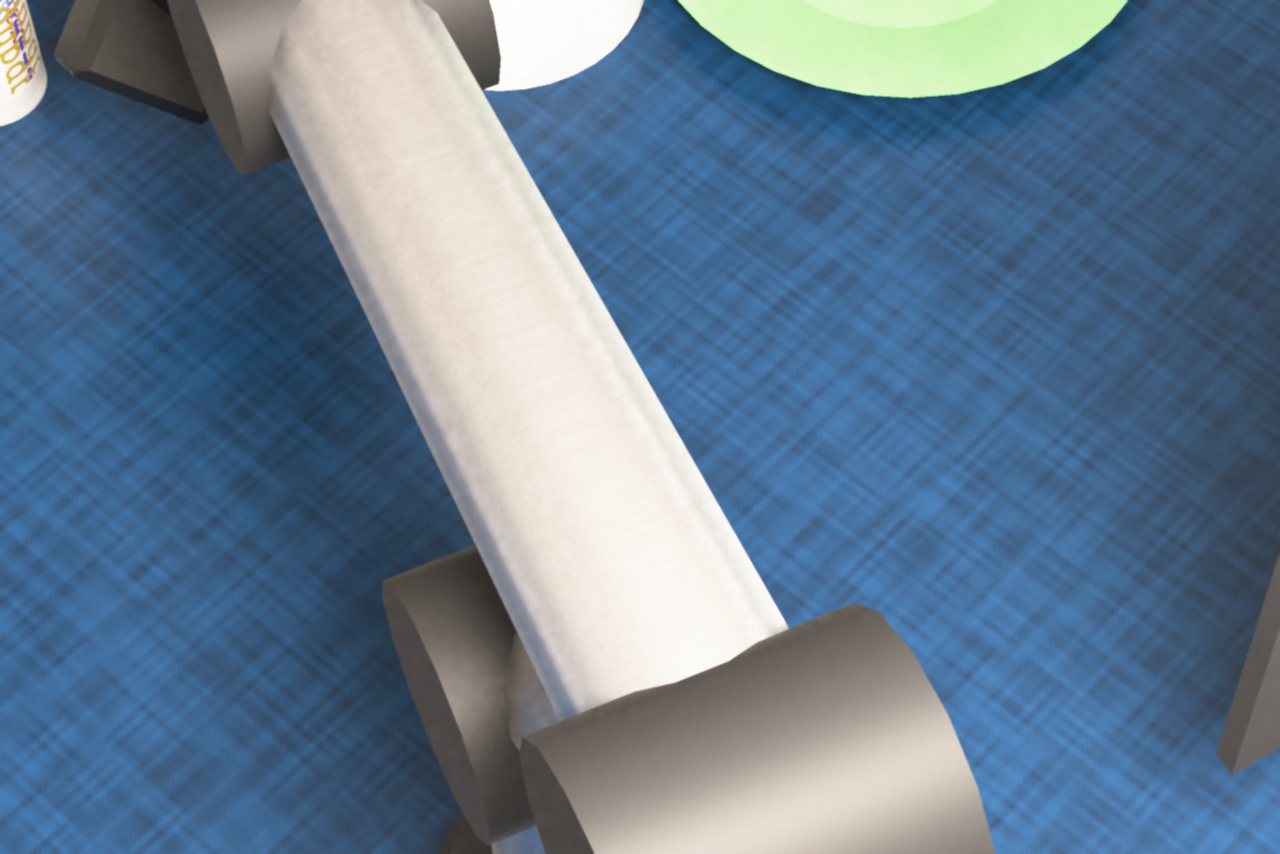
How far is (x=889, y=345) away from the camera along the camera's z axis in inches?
43.64

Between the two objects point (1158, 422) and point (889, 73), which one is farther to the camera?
point (889, 73)

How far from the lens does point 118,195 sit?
1153mm

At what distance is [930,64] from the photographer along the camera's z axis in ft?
3.83

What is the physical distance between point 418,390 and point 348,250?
0.07m

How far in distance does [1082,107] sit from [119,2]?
378 mm

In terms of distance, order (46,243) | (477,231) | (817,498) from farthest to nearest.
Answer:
(46,243)
(817,498)
(477,231)

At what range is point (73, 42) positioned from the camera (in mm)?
1048

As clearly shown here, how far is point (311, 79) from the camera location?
0.87 metres

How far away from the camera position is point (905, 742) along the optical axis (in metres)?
0.65

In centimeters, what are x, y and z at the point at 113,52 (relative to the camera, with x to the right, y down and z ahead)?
(-18.3, -13.0, 104.0)

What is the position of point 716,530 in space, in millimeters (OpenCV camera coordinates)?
(19, 25, 724)

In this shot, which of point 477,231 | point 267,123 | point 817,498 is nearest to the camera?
point 477,231

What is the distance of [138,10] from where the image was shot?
3.409ft

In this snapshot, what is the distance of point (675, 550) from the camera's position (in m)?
0.71

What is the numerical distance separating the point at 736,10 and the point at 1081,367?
0.676 ft

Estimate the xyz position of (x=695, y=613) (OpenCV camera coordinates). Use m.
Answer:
(0.013, 0.043, 0.693)

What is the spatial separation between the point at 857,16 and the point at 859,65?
3.4 centimetres

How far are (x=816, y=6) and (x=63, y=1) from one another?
0.995 feet

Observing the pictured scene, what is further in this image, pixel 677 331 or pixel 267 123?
pixel 677 331

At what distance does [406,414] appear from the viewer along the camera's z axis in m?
1.09

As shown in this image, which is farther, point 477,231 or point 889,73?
point 889,73

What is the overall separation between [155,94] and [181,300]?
0.332 ft
